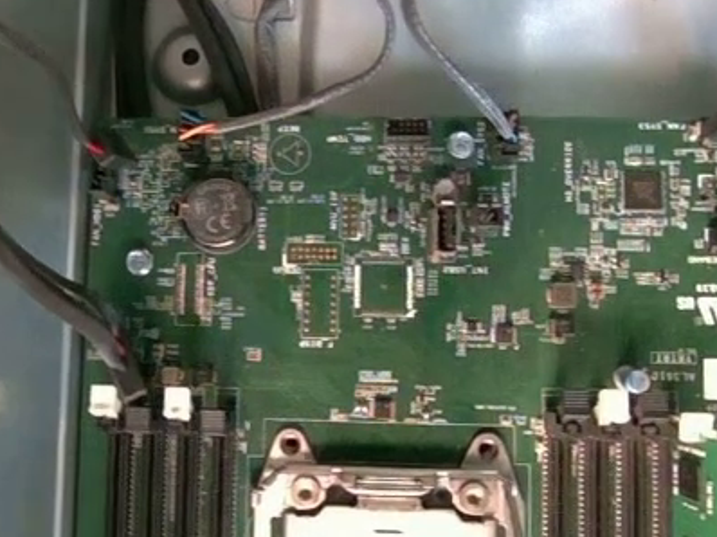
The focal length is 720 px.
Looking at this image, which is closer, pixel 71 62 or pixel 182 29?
pixel 71 62

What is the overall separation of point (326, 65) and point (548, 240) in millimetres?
89

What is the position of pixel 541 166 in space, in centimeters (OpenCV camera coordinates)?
(5.3, -2.9, 21.3)

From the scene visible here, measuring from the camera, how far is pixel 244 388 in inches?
8.08

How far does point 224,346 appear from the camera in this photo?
0.21 meters

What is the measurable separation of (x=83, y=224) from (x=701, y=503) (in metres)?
0.18

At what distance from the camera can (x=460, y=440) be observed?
0.20m

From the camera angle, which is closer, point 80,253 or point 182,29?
point 80,253

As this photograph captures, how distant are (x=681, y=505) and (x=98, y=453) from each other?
0.529 feet

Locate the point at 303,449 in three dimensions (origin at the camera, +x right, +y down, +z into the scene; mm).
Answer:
(-16, 51, 201)

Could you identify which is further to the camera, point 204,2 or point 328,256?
point 204,2

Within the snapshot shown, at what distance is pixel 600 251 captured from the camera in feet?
0.69

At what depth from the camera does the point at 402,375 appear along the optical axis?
206 millimetres

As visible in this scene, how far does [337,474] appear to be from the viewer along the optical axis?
197 millimetres

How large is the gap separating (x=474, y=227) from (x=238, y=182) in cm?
7.0

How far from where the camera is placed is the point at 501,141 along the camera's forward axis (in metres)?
0.20

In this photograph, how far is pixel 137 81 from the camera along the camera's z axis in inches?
9.07

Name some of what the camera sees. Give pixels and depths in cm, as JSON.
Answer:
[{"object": "cpu cover", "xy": [388, 487], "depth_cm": 19.6}]
